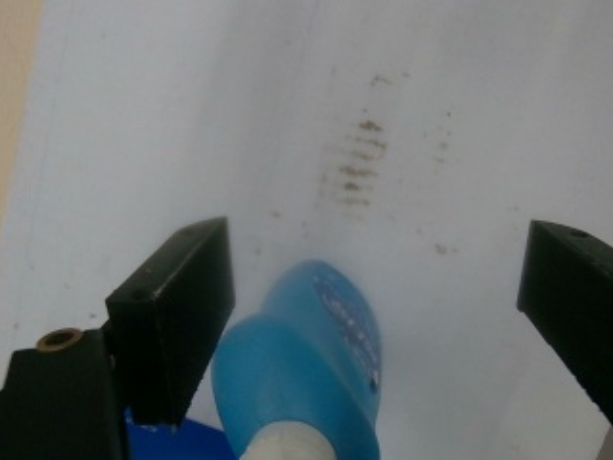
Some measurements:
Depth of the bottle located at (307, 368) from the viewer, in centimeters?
about 16.0 cm
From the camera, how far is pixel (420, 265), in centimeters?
about 30.2 cm
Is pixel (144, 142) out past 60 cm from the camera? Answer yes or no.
no
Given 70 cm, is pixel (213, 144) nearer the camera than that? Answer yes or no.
yes
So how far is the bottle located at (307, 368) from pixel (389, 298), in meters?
about 0.161 m
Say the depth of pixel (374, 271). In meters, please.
about 0.308 m
